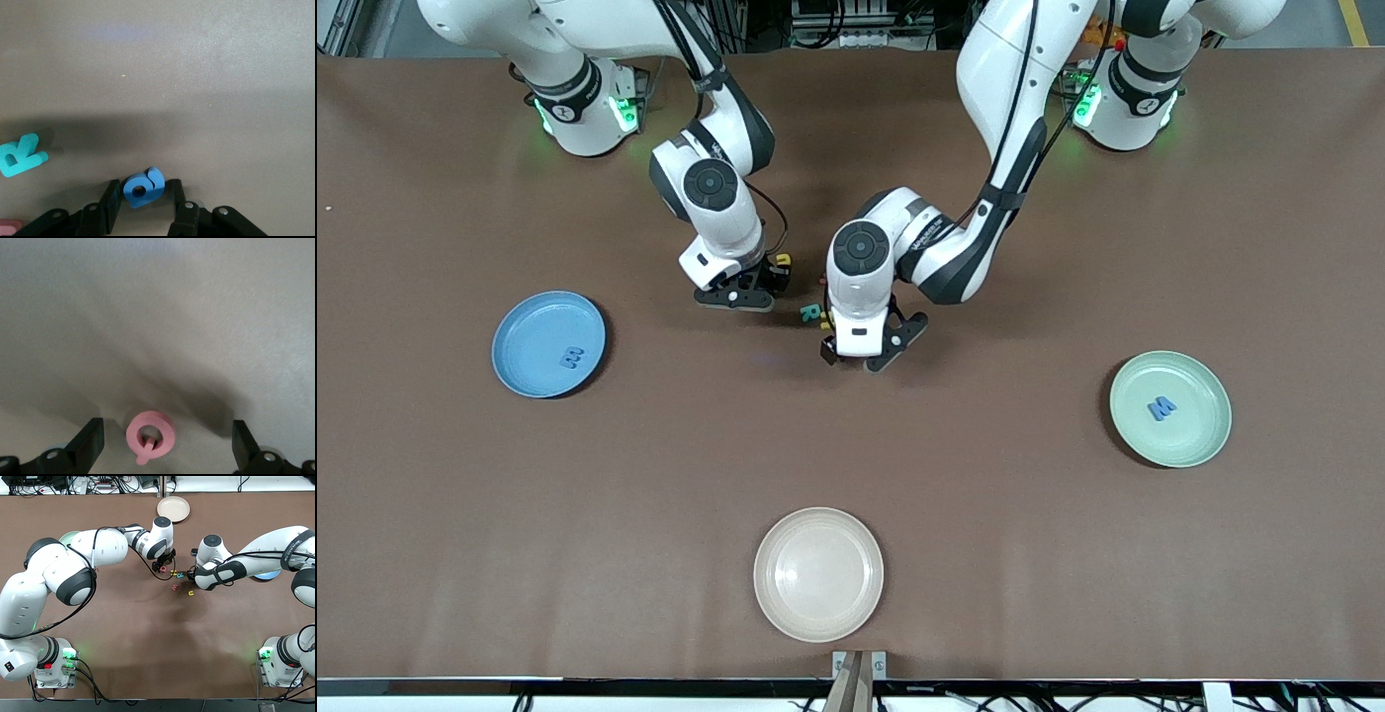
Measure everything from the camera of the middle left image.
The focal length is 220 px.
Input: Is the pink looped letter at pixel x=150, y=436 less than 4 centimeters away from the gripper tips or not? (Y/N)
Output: Y.
